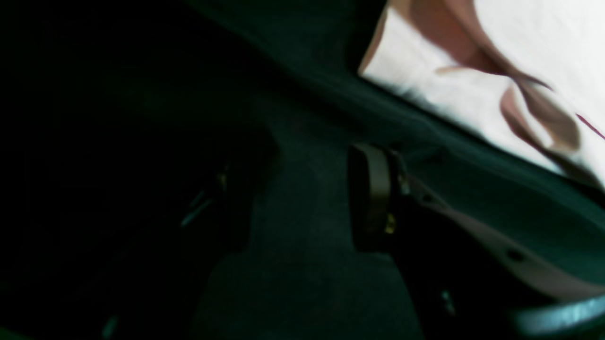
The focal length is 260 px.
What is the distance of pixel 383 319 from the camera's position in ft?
0.49

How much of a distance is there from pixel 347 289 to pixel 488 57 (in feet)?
0.53

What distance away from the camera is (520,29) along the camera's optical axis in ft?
0.55

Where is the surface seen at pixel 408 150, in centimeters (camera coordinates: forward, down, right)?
(14.9, -1.3, 5.8)

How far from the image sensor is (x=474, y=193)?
15.5 cm

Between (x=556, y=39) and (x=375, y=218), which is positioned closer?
(x=375, y=218)

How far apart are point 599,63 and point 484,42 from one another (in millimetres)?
107

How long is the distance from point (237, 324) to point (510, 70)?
0.703 ft

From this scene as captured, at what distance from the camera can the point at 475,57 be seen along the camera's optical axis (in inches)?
5.99

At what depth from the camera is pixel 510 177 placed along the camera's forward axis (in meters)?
0.15

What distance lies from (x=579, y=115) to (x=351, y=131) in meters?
0.16

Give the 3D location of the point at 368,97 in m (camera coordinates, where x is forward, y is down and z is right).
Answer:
(0.143, -0.042, 0.034)

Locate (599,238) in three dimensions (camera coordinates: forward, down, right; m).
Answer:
(0.165, 0.044, 0.192)

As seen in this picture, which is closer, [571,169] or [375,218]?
[375,218]

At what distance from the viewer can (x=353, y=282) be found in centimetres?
14.8

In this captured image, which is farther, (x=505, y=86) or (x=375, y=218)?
(x=505, y=86)

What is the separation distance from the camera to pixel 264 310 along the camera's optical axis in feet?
0.46

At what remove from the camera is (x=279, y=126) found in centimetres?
14.1

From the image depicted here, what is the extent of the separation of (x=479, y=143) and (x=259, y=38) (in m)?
0.14

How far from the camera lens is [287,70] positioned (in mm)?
138

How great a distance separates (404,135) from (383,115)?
17 mm
